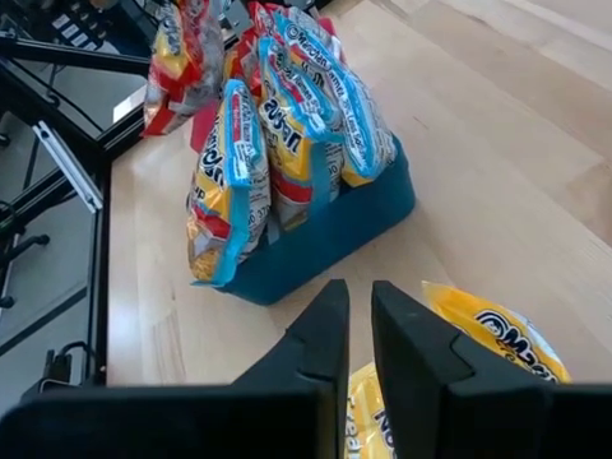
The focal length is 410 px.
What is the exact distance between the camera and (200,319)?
0.398 metres

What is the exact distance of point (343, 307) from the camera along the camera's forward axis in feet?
0.275

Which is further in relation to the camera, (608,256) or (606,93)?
(606,93)

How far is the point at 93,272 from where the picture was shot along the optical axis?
532mm

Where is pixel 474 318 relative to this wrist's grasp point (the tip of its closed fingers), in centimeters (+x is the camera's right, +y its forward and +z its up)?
(5.1, 5.3, -1.7)

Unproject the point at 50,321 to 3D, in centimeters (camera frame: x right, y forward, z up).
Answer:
(-127.5, 213.0, -46.3)

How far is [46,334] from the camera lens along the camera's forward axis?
208.4cm

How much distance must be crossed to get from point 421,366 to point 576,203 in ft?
0.891

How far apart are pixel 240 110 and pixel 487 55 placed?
257 mm

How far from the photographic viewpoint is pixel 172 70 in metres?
0.376

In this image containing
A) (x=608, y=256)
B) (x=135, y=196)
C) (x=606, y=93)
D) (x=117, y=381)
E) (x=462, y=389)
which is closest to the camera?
(x=462, y=389)

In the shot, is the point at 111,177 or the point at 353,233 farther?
the point at 111,177

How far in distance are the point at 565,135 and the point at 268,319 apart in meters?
0.282

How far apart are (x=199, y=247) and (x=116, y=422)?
0.272 meters

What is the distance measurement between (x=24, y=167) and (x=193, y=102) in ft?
12.147

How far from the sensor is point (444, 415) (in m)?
0.061

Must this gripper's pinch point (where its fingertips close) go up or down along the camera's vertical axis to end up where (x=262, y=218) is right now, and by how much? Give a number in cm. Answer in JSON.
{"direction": "up", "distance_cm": 2.6}

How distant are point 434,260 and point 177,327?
25.3 cm

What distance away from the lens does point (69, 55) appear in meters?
0.579

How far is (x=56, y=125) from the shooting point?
0.638 m

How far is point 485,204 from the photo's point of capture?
0.312 m

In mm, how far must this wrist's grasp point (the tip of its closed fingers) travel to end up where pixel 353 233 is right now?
227

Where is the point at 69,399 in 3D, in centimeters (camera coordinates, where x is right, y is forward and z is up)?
(-2.0, 3.5, -1.4)

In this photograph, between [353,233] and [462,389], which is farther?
[353,233]

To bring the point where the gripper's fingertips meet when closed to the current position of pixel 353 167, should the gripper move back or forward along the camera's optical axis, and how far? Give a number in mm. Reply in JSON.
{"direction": "forward", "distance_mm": 150}

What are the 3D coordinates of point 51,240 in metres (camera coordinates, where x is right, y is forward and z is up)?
(-1.572, 2.640, -0.067)

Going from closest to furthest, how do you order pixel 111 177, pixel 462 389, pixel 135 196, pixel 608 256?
pixel 462 389
pixel 608 256
pixel 135 196
pixel 111 177
